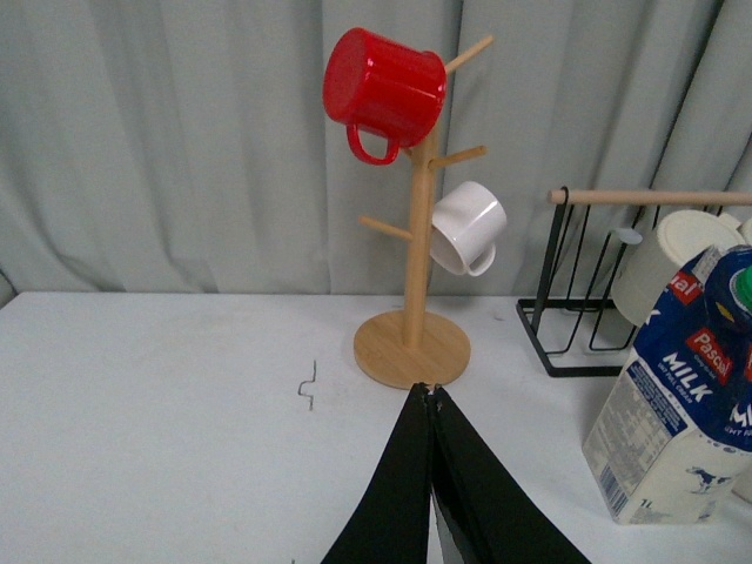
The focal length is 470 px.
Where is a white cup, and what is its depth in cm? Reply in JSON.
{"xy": [468, 216], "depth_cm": 44.0}
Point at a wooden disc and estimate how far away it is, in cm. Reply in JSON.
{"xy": [440, 361], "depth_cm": 48.4}
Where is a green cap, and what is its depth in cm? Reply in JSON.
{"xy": [745, 279], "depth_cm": 25.8}
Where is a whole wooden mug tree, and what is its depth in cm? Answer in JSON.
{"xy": [408, 346], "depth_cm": 49.9}
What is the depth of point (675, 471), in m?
0.298
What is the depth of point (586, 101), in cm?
45.9
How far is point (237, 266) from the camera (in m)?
0.568
